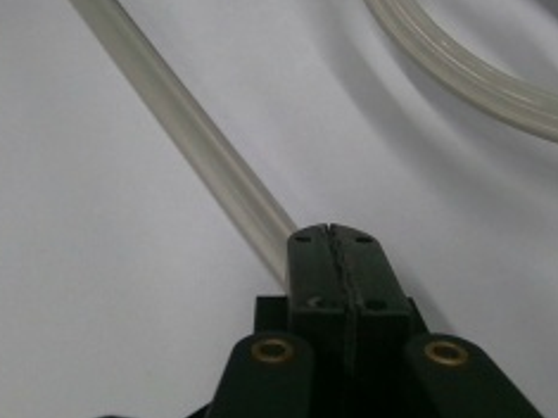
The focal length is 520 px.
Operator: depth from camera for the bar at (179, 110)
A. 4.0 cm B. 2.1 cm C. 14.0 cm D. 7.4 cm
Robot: C.
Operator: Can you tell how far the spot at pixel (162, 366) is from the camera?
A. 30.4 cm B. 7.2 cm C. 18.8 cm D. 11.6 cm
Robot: D.
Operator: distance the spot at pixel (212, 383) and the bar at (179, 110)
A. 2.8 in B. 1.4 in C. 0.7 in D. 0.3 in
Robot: A.
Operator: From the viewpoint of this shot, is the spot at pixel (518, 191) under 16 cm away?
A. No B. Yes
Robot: B.
